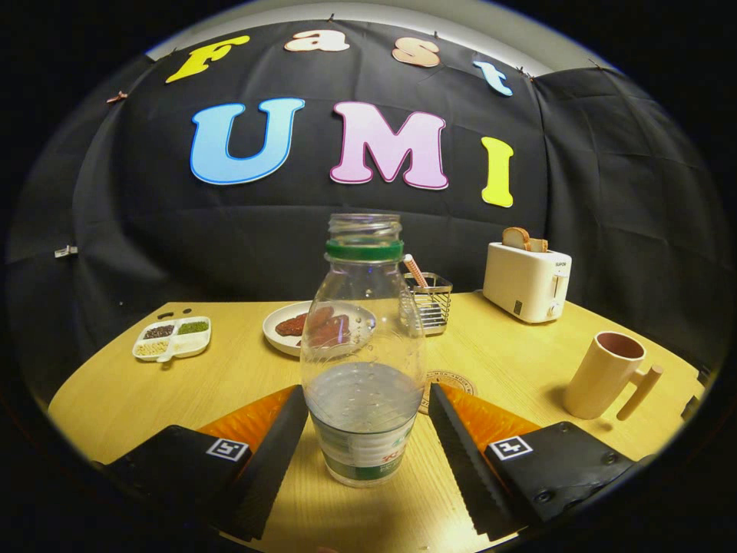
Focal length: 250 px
Out of pixel (492, 185) and pixel (392, 174), the one further from the camera is pixel (492, 185).
From pixel (398, 375) to pixel (229, 328) it is 43.9 centimetres.
The depth of pixel (398, 375) is 9.6 centimetres.
